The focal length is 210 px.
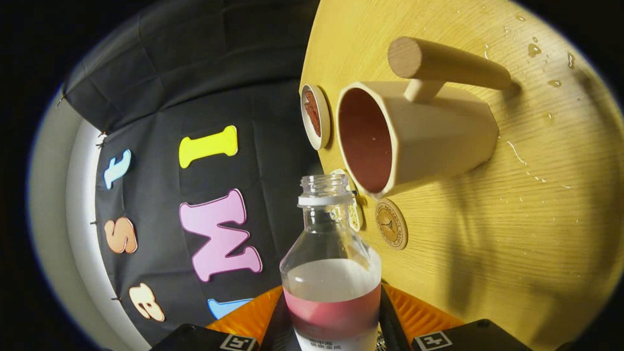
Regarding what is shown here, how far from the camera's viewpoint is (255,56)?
81.0cm

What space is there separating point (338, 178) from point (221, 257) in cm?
73.7

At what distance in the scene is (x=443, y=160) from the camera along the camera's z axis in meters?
0.116

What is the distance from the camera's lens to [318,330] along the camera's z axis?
8.7 centimetres

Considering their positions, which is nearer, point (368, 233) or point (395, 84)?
point (395, 84)

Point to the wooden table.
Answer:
(531,218)

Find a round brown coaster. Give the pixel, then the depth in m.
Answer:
(391, 223), 0.318 m

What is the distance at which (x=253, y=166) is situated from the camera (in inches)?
31.81

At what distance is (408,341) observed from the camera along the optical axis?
5.5 cm

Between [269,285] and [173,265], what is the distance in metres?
0.424

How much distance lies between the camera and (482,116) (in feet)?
0.371

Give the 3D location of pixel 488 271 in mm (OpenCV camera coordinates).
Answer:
(174, 104, 131)

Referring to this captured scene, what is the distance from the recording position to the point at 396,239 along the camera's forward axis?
31.0cm

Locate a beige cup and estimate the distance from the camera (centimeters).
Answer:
(428, 135), 10.4 centimeters

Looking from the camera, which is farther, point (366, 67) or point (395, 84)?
point (366, 67)

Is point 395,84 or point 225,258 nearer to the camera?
point 395,84

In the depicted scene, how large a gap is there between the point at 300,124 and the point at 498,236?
861mm

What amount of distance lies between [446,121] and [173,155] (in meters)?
1.016

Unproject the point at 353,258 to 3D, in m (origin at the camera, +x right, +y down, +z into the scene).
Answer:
(0.021, 0.049, 0.099)

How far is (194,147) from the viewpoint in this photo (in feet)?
2.731
